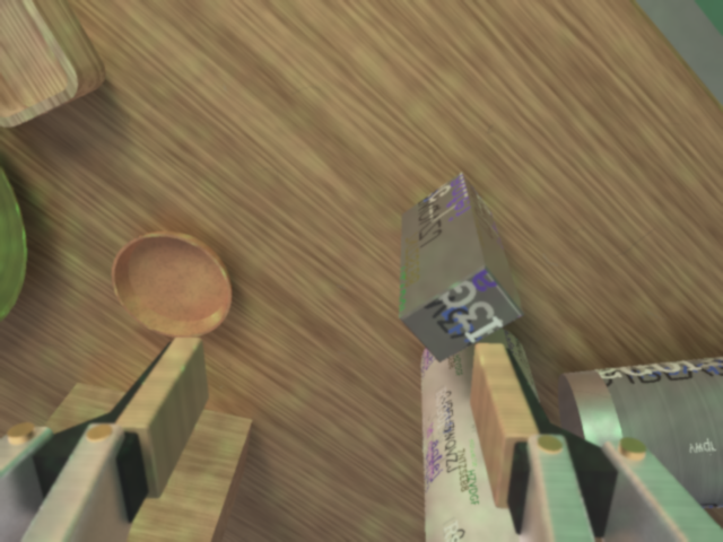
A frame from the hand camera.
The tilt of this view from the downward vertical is 29 deg.
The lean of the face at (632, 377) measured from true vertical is 10 deg.
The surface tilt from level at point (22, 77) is 0 deg.
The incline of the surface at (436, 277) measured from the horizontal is 90 deg.
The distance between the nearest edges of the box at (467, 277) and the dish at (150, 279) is 0.086 m.
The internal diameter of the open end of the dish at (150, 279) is 0.055 m.
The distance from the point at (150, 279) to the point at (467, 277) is 0.174 m.
